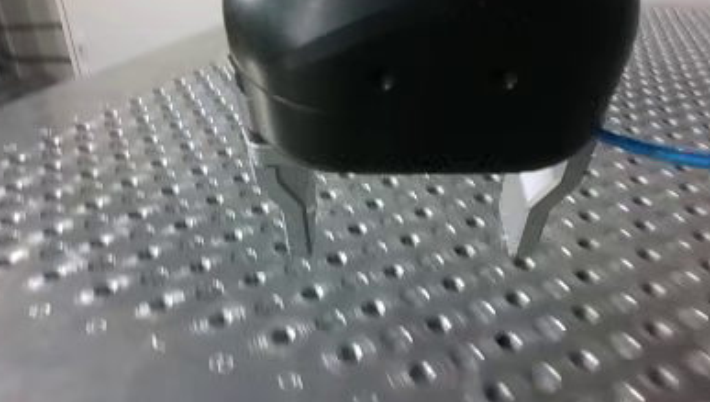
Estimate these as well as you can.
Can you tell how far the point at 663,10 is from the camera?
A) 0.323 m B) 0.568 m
B
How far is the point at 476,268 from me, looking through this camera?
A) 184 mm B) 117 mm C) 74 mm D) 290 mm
A
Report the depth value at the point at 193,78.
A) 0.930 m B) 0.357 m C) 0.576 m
B
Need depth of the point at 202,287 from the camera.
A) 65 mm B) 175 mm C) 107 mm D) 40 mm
B
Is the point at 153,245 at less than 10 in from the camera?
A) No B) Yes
B
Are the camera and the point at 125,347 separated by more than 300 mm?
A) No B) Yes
A
